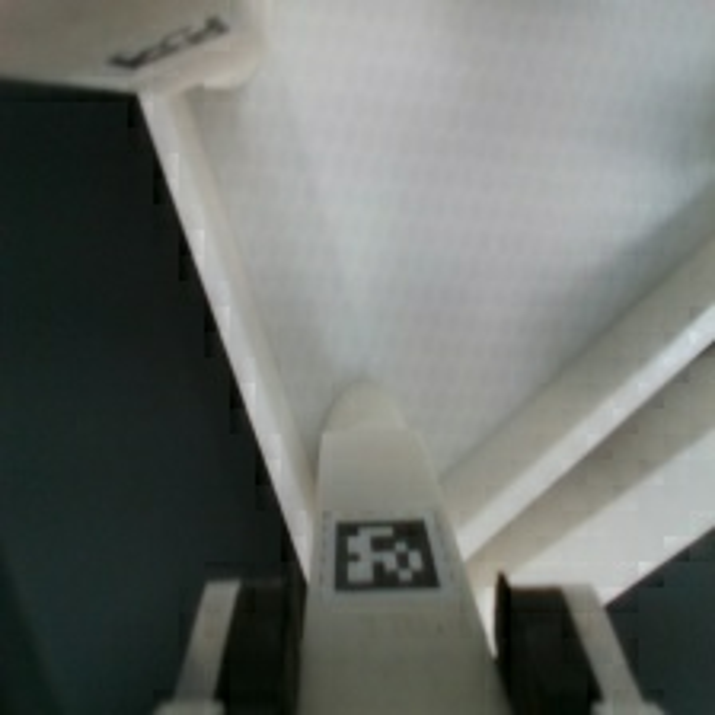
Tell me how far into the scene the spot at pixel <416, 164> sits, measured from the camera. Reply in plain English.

Relative to the camera, the spot at pixel <416, 164> sits at a depth of 176 mm.

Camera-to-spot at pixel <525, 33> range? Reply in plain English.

The spot at pixel <525, 33> is at a depth of 172 mm.

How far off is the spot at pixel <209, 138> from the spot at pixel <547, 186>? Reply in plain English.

Measured point to point, the spot at pixel <547, 186> and the spot at pixel <209, 138> are 118 mm apart.

